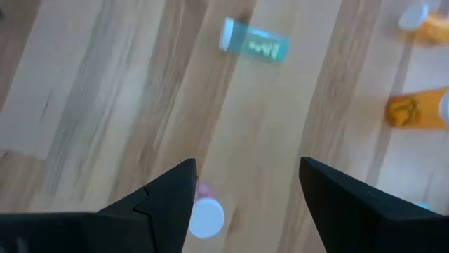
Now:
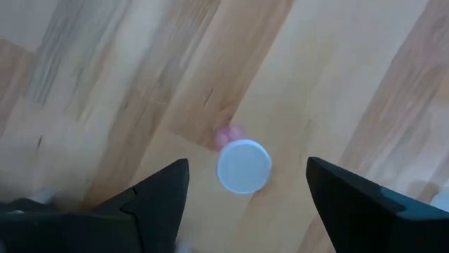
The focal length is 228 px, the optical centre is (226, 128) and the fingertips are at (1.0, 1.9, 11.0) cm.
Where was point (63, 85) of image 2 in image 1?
[68, 178]
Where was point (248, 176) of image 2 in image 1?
[209, 224]
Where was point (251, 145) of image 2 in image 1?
[212, 204]
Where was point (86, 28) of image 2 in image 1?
[82, 134]
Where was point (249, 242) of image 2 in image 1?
out of view
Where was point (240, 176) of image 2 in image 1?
[204, 226]
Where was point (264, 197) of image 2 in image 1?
[235, 234]
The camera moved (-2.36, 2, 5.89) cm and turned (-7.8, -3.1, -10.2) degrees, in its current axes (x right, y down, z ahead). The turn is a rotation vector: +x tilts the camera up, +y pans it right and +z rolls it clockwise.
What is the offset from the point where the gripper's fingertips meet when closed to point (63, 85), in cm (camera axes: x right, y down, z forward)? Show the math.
Match in image 1: (68, 178)
Lens distortion: small
Corrected for the turn = (68, 178) rotated by (7.8, 3.1, 10.2) degrees = (84, 119)
Shift in y = 119 − 85 = 34 px
Pixels from centre = 119 − 128 = -9 px
Depth = (focal length × move down − pixels from centre × move ahead) ÷ shift = (228 × 2 − (-9) × 5.89) ÷ 34 = (456 − (-53.01)) ÷ 34 = 509.01 ÷ 34 = 15.0 cm
Right of the camera ≈ -10.9 cm
Down from the camera ≈ -2.9 cm
From the fingertips = (right, down, depth) − fingertips = (-10.9, -2.9, 15.0) − (1.0, 1.9, 11.0) = (-11.9, -4.8, 4.0) cm
Between the fingers? no
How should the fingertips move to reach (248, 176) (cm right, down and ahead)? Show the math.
Match in image 1: (209, 224)
Lens distortion: small
Corrected for the turn = (209, 224) rotated by (7.8, 3.1, 10.2) degrees = (209, 186)
Shift in x = 209 − 248 = -39 px
Pixels from centre = 209 − 226 = -17 px
Depth = (focal length × move right − pixels from centre × move ahead) ÷ shift = (228 × (-2.36) − (-17) × 5.89) ÷ (-39) = (-538.08 − (-100.13)) ÷ (-39) = -437.95 ÷ (-39) = 11.2 cm
Right of the camera = (x − centre x) × depth ÷ focal length = (248 − 226) × 11.2 ÷ 228 = 1.1 cm
Down from the camera = (y − centre y) × depth ÷ focal length = (176 − 128) × 11.2 ÷ 228 = 2.4 cm
From the fingertips = (right, down, depth) − fingertips = (1.1, 2.4, 11.2) − (1.0, 1.9, 11.0) = (0.1, 0.5, 0.2) cm
Between the fingers? yes
